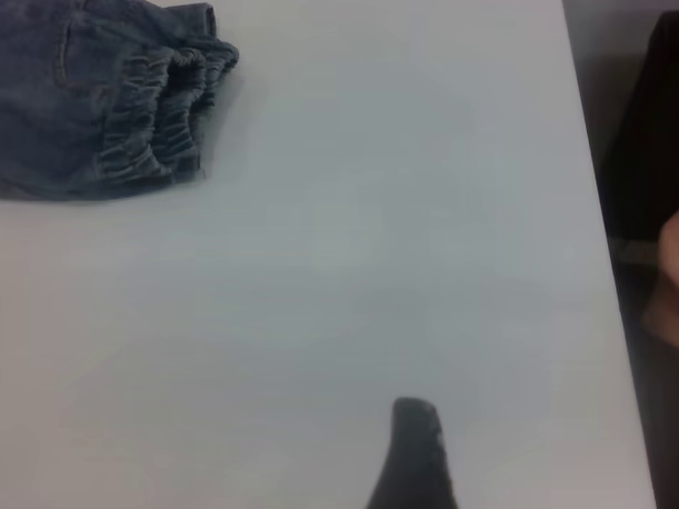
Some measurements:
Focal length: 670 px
Query: In terms of distance from the camera, does the point at (136, 419) exceed the waistband at (161, 108)?
Result: No
Query: Find how much deeper the point at (485, 159) is than the point at (170, 378) in this image.
Result: 11.8 cm
Query: Work out which of the point at (246, 415) and the point at (286, 76) is closer to the camera.
Result: The point at (246, 415)
Query: Tell me the distance between the waistband at (161, 108) and the point at (170, 378).
Result: 19.9 cm
Query: Estimate depth: the point at (181, 299).
Result: 46.1 cm
Query: Please give distance of the point at (136, 419) from the point at (170, 125).
Result: 21.2 cm
